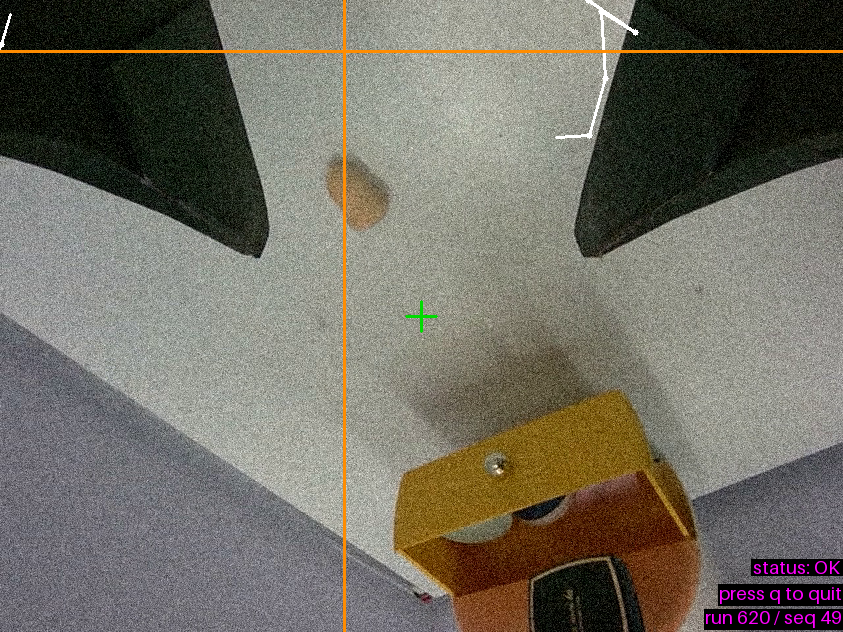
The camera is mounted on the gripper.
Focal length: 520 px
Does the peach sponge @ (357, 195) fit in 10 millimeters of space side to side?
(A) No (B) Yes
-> A
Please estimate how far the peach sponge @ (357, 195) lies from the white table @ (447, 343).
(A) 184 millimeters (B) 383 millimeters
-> A
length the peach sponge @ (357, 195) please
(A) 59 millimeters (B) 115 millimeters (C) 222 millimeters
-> A
